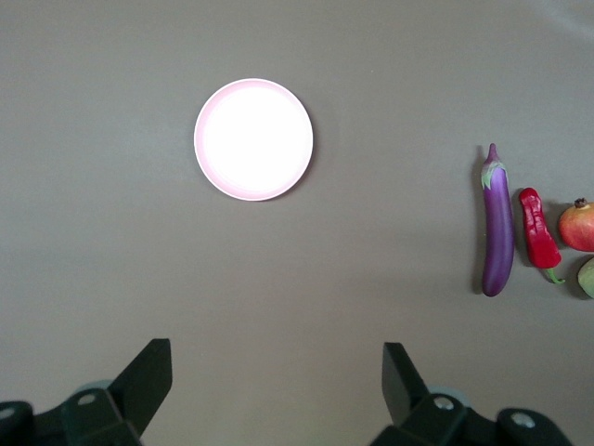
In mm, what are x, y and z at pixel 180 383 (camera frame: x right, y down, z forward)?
(-224, 294, 672)

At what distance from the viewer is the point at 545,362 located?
0.626 metres

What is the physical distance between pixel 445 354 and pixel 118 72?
0.759m

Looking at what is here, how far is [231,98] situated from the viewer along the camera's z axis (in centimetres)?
60.1

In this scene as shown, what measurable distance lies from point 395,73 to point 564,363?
1.903 ft

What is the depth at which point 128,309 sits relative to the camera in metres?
0.663

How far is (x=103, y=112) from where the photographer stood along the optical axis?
62.8 centimetres

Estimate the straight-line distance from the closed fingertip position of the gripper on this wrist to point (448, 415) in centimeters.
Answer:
8.4

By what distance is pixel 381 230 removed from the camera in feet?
2.039

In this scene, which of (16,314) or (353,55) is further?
(16,314)

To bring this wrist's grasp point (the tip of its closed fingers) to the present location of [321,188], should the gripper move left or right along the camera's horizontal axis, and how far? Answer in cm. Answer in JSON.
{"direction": "right", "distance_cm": 4.8}

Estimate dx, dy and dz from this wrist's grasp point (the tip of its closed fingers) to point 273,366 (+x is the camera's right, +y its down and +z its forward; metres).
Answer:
(-0.038, 0.193, 0.493)

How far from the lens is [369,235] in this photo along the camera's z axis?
0.623 meters

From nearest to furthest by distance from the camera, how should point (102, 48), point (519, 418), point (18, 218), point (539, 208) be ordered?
point (519, 418) < point (539, 208) < point (102, 48) < point (18, 218)

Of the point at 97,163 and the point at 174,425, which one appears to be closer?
the point at 97,163

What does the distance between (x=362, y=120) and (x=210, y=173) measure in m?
0.272

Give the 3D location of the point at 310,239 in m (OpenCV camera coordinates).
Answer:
(0.018, 0.021, 0.629)

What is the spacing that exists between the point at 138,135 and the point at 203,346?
396 millimetres

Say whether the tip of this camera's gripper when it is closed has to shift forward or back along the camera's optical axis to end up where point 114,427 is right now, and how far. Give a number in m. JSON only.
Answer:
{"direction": "back", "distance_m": 0.078}

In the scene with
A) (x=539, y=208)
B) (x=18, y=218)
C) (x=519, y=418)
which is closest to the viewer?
(x=519, y=418)

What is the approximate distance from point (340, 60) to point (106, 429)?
24.24 inches

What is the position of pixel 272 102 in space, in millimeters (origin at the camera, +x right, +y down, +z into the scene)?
(-46, -207, 598)

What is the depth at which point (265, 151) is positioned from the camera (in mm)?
610

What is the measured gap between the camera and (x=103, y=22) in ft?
2.009

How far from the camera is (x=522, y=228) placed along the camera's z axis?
60.8 cm

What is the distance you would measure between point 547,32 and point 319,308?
0.587 m

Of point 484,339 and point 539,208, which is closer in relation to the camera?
point 539,208
